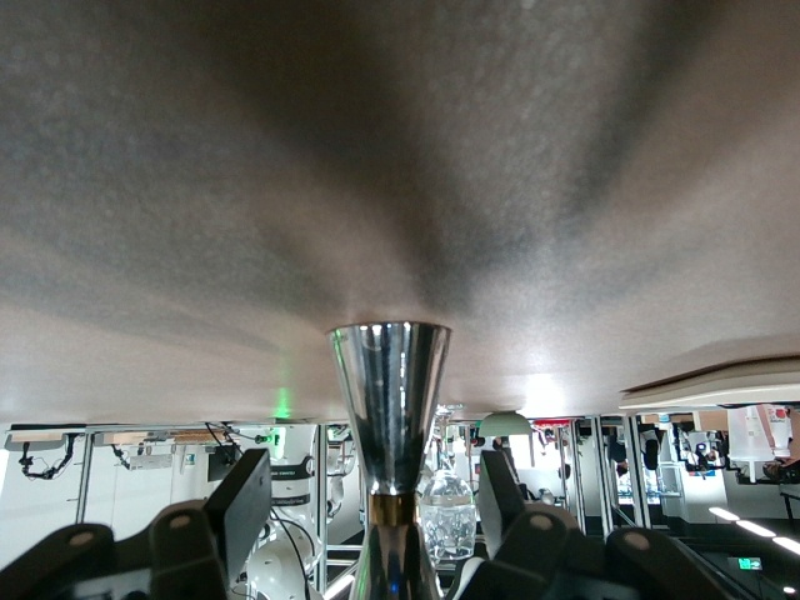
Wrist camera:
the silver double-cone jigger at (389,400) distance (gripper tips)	3.9 cm
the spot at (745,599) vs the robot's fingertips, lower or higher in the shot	lower
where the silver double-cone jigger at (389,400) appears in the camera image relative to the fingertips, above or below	above
